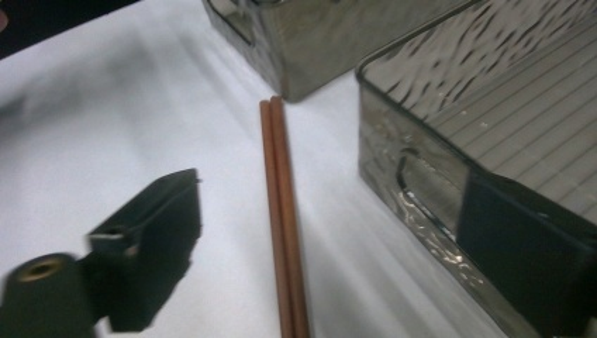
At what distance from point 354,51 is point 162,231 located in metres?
0.194

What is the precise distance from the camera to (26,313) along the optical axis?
5.0cm

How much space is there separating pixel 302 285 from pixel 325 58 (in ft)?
0.481

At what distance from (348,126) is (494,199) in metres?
0.139

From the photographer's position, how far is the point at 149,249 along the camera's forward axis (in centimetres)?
6.4

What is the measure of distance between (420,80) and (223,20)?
17.0 cm

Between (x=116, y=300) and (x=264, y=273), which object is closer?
(x=116, y=300)

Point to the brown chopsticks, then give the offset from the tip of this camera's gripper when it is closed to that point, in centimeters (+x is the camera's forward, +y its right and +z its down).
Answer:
(278,175), offset (7.5, -2.1, -0.2)

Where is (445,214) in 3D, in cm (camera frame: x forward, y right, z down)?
(12.4, 6.0, 1.9)

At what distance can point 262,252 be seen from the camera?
16.8 cm

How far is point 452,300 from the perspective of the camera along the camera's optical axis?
0.142 m

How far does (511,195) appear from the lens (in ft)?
0.231

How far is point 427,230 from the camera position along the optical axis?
0.140 metres

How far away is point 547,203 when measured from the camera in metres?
0.067

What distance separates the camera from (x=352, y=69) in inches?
9.26

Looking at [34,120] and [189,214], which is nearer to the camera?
[189,214]

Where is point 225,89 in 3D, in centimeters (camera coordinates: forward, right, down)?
(24.5, -5.8, -6.3)

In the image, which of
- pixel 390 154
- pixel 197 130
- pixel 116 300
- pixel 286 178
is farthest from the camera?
pixel 197 130
